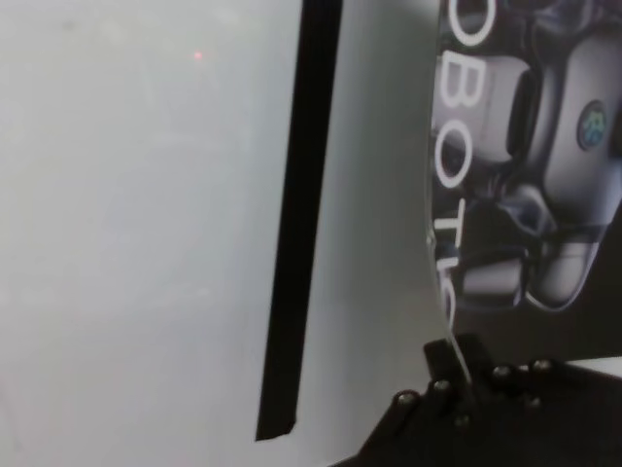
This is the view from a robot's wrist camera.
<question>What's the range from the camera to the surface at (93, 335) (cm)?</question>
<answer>16.4</answer>
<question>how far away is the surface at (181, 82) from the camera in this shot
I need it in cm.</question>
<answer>16.3</answer>
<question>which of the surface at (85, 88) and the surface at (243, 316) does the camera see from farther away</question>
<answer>surface at (243, 316)</answer>
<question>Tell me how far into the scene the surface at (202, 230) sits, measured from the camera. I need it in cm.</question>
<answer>17.7</answer>
